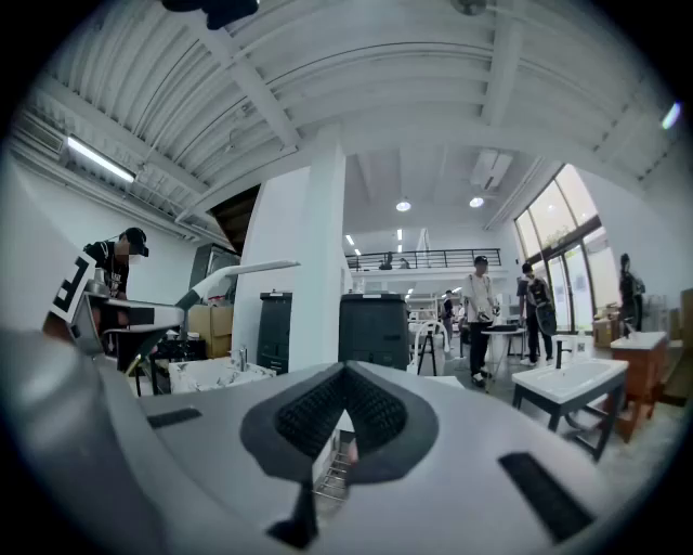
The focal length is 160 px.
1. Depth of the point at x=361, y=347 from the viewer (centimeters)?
Estimated at 113.0 cm.
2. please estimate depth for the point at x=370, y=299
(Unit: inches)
45.5 in from the camera.
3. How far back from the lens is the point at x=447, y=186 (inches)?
Around 186.4 in.
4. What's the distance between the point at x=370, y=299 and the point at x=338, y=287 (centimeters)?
Close to 25.8 cm.
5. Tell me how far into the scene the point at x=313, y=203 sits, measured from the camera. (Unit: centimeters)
About 101.7 cm from the camera.
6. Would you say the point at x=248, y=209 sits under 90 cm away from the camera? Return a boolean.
False
